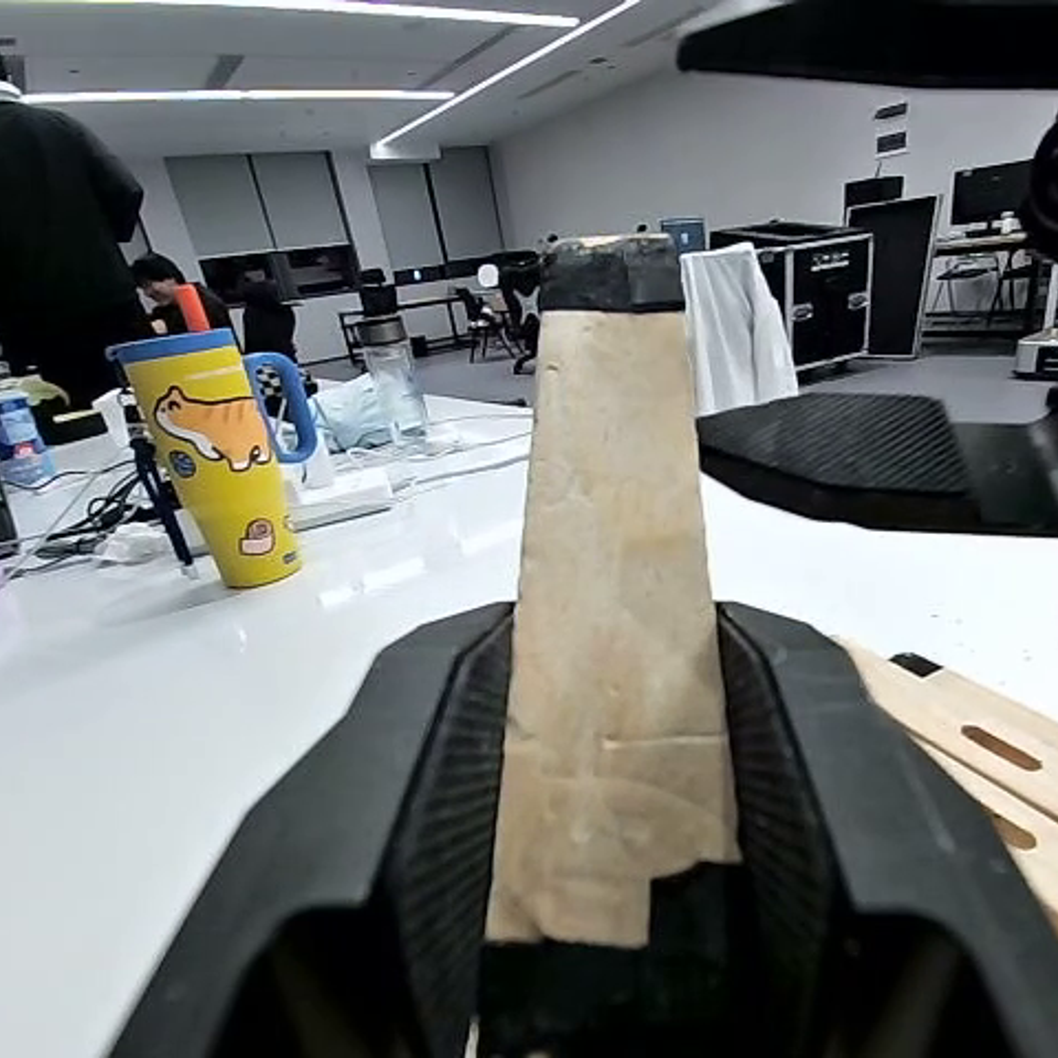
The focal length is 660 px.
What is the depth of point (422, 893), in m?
0.058
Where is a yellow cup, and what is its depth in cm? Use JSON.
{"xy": [192, 384], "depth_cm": 51.7}
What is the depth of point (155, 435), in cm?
53.2
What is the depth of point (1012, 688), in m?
0.329
